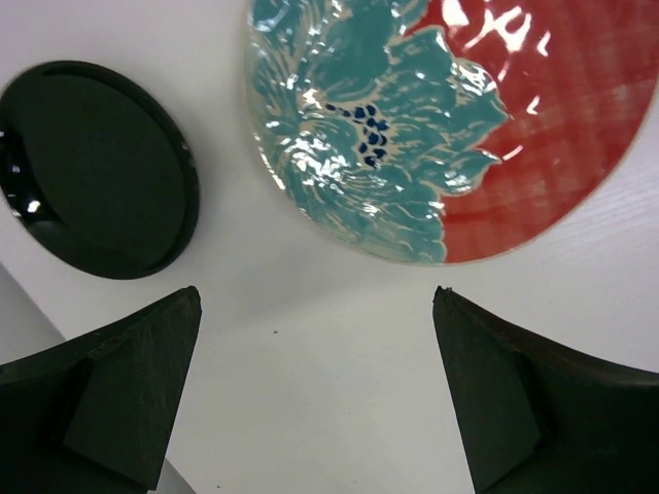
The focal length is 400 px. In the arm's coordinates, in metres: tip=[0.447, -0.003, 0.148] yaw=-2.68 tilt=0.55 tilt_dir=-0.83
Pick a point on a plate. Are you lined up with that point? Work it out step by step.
Plate: pixel (436, 131)
Where the gripper would land: (352, 216)
Offset right in the image ≈ 0.048 m
Offset up in the image ≈ 0.052 m
Image right, in the arm's axes = (cos(yaw), sin(yaw)) = (cos(-2.68), sin(-2.68)) = (-0.895, -0.445)
Image up, in the arm's axes = (-sin(yaw), cos(yaw)) = (0.445, -0.895)
Move = offset right × image right + offset up × image up = 0.048 × (-0.895, -0.445) + 0.052 × (0.445, -0.895) = (-0.020, -0.068) m
New position = tip + move = (0.447, -0.003) + (-0.020, -0.068) = (0.427, -0.071) m
Distance to move = √((-0.020)² + (-0.068)²) = 0.071 m
Lined up (within 0.02 m)? 0.071 ≥ 0.02, so no
